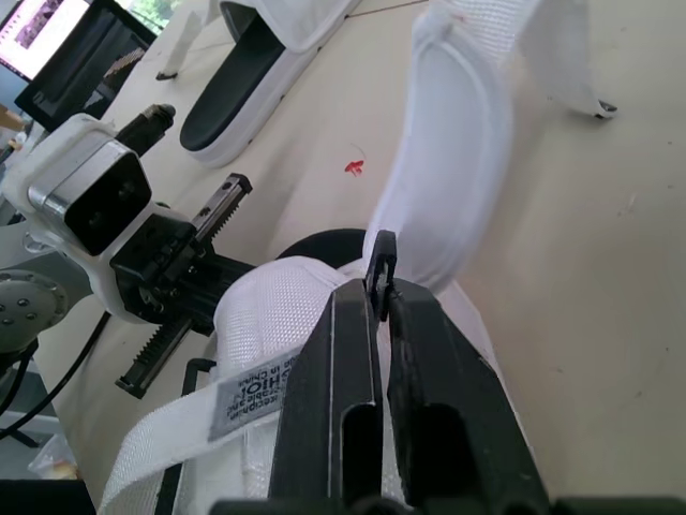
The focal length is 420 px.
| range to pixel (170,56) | 52 centimeters |
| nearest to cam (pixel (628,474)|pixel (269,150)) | pixel (628,474) |
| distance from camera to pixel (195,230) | 21 centimeters |
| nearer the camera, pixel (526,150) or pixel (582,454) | pixel (582,454) |
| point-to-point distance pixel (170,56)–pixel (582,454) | 59 centimeters |
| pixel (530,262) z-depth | 16 centimeters |
